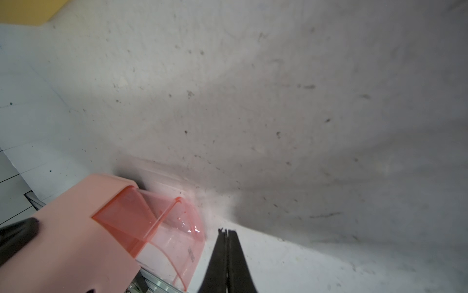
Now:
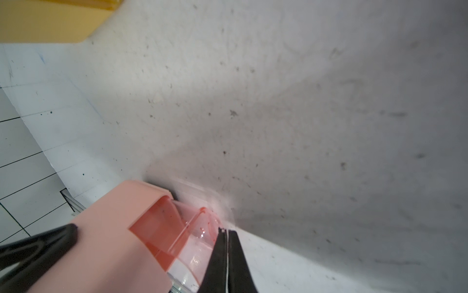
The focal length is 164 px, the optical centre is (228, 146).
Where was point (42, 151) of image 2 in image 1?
[2, 150]
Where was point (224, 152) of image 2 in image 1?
[186, 132]
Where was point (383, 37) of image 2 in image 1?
[292, 25]
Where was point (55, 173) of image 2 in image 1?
[18, 175]
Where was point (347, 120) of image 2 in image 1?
[277, 94]
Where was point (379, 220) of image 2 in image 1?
[309, 180]
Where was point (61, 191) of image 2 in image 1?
[26, 194]
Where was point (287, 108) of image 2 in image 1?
[232, 85]
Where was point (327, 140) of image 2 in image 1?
[265, 113]
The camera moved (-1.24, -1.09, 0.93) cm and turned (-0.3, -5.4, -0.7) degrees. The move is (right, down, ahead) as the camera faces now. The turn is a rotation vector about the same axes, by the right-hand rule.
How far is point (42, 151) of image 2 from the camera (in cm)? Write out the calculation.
Match in image 1: (2, 150)
Lens distortion: small
Corrected for the turn = (2, 150) rotated by (0.3, 5.4, 0.7) degrees = (42, 146)
Parallax in y = 146 − 151 = -5 px, too small to triangulate
Depth by eye ≈ 39.8 cm
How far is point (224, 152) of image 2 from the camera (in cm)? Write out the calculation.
Match in image 1: (186, 132)
Lens distortion: small
Corrected for the turn = (186, 132) rotated by (0.3, 5.4, 0.7) degrees = (202, 131)
Parallax in x = 202 − 224 = -22 px
Pixels from centre = 202 − 228 = -26 px
Depth = (focal length × move right − pixels from centre × move ahead) ÷ parallax = (164 × (-1.24) − (-26) × 0.93) ÷ (-22) = (-203.36 − (-24.18)) ÷ (-22) = -179.18 ÷ (-22) = 8.1 cm
